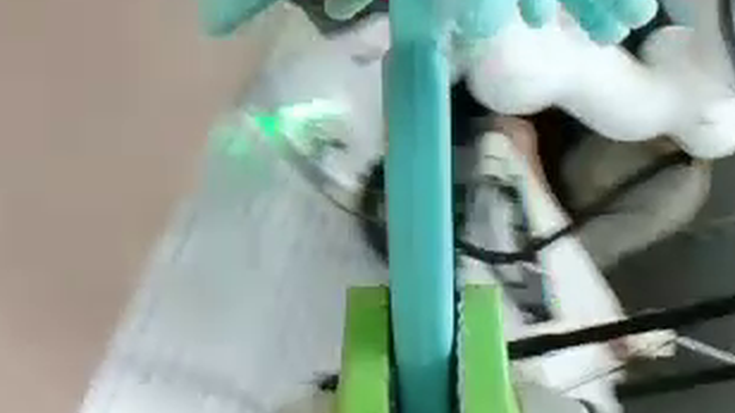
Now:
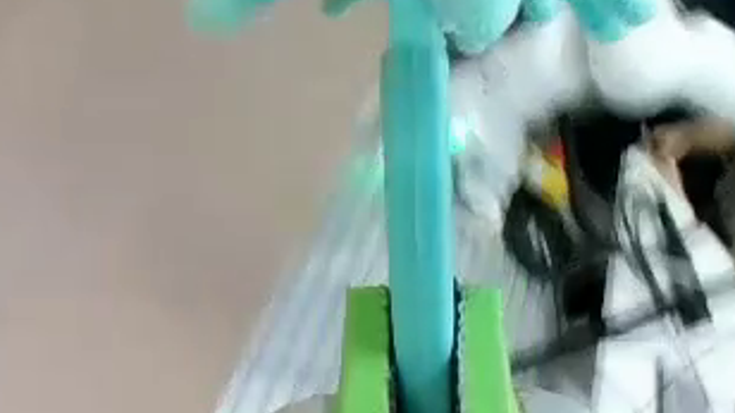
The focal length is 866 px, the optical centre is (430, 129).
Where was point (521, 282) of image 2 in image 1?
[366, 261]
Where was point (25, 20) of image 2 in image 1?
out of view
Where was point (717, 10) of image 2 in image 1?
out of view
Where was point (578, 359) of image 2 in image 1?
hidden
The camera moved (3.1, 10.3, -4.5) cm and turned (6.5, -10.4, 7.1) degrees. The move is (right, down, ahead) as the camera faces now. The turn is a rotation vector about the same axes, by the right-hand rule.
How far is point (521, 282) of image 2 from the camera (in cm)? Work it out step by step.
Same point in image 1: (366, 261)
Lens distortion: small
Corrected for the turn = (366, 261) rotated by (-6.5, 10.4, -7.1) degrees = (547, 362)
Parallax in y = 362 - 282 = 80 px
Pixels from centre = 362 - 129 = 233 px
Depth = (focal length * move down - pixels from centre * move ahead) / parallax = (866 * 10.3 - 233 * (-4.5)) / 80 = (8919.8 - (-1048.5)) / 80 = 9968.3 / 80 = 124.6 cm
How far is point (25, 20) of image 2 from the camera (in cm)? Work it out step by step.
Same point in image 1: out of view, so can't triangulate
Estimated depth: about 65.7 cm
